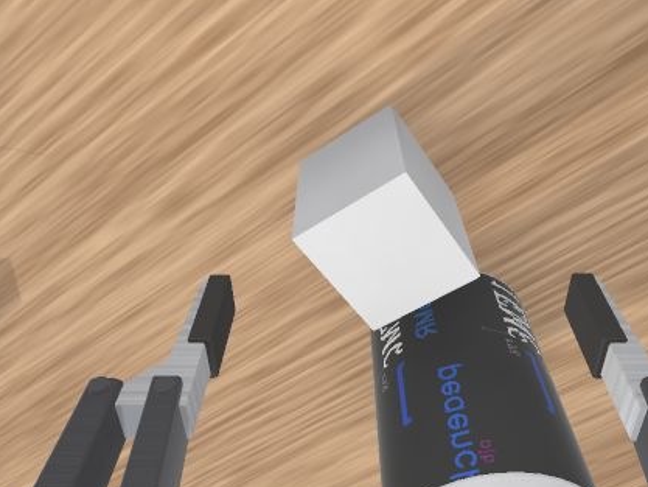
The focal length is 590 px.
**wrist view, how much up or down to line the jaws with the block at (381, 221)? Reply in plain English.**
It's 0.3 in up.

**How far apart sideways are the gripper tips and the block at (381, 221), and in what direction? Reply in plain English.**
0.2 in to the left, roughly.

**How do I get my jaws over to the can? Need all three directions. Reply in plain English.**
To get to the can: 1.1 in to the right, 2.1 in down and 0.6 in back.

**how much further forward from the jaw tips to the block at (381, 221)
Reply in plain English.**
1.0 in along the approach axis.

